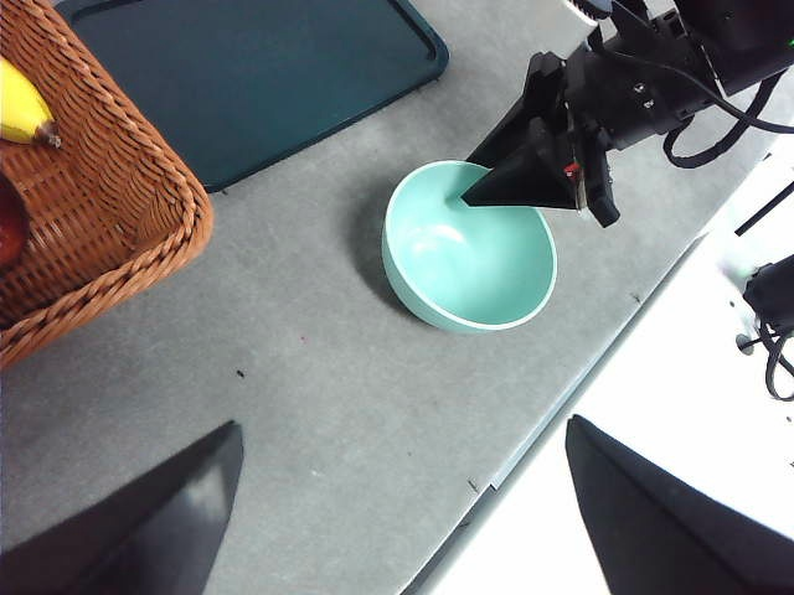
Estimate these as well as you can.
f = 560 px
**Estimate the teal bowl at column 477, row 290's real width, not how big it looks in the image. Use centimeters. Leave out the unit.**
11.7

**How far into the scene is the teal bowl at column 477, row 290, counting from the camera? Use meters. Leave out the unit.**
0.400

